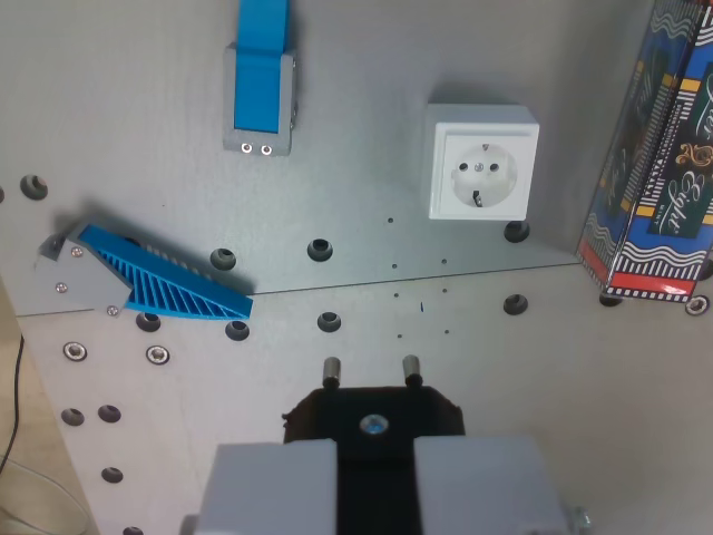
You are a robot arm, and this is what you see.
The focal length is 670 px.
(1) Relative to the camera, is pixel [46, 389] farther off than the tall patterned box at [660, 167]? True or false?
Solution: true
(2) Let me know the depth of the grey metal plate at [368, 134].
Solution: It's about 44cm away.
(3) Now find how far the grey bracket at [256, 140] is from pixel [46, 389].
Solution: I'd say 28cm.
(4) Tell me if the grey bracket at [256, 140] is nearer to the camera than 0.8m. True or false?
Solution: true
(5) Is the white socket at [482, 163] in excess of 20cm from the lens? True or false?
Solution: true
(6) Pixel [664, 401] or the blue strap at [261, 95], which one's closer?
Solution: the blue strap at [261, 95]
